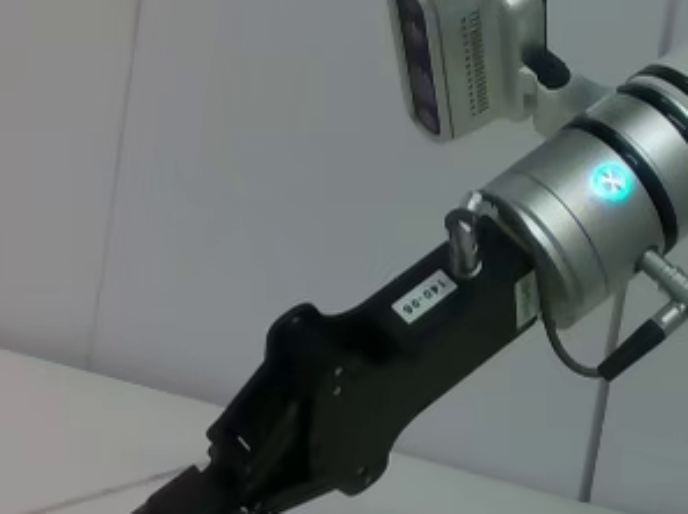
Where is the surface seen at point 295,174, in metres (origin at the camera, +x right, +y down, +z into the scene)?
(-0.033, -0.055, 0.953)

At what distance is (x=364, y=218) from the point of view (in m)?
0.933

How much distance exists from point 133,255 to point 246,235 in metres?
0.091

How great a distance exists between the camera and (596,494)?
2.833ft

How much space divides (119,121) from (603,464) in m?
0.415

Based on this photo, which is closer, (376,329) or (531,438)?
(376,329)

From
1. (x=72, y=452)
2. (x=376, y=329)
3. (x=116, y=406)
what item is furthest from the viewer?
(x=116, y=406)

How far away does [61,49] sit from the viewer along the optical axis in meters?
1.025

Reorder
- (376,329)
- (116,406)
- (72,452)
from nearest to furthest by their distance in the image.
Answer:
(376,329) → (72,452) → (116,406)

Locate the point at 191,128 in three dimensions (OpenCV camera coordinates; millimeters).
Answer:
(-105, -89, 985)

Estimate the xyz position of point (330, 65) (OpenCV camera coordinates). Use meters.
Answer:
(-0.009, -0.127, 0.939)

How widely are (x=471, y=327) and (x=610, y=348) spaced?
38.4cm

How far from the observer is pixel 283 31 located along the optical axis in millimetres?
952

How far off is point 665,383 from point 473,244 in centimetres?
39.4

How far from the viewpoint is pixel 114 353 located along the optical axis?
1.019 m

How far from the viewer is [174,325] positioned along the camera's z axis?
0.998m

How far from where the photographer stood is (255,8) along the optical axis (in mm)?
960

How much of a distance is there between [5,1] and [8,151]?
0.108 m

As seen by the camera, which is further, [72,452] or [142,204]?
[142,204]

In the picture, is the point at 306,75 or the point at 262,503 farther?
the point at 306,75

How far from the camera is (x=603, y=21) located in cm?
85.6

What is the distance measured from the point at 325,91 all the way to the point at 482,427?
24.5 centimetres

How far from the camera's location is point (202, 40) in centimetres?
97.8
